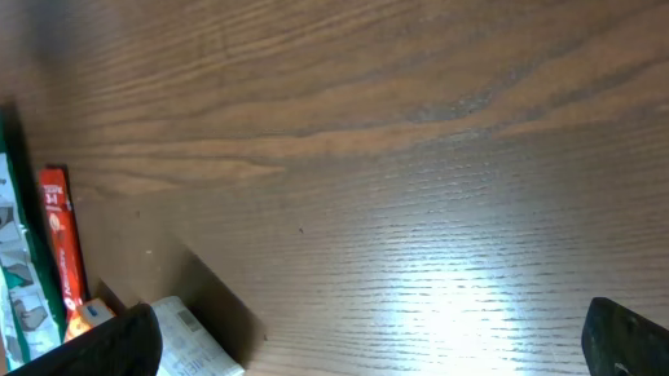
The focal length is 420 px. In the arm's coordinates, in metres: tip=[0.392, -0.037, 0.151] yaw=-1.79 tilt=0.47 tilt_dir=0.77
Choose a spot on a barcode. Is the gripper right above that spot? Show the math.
Barcode: at (184, 314)
Spot straight below the gripper: (475, 202)
Gap right in the picture ≈ -0.214 m
Gap up in the picture ≈ -0.107 m
Picture right, in the arm's axes = (cos(yaw), sin(yaw)) = (cos(-1.79), sin(-1.79)) = (-0.217, -0.976)
Picture up, in the arm's axes = (-sin(yaw), cos(yaw)) = (0.976, -0.217)
Move = gap right · picture right + gap up · picture up = -0.214 · (-0.217, -0.976) + (-0.107) · (0.976, -0.217) = (-0.058, 0.232) m
New position = tip + move = (0.392, -0.037) + (-0.058, 0.232) = (0.334, 0.195) m
Distance to move = √((-0.058)² + 0.232²) = 0.239 m
Lined up (within 0.02 m)? 0.239 ≥ 0.02, so no
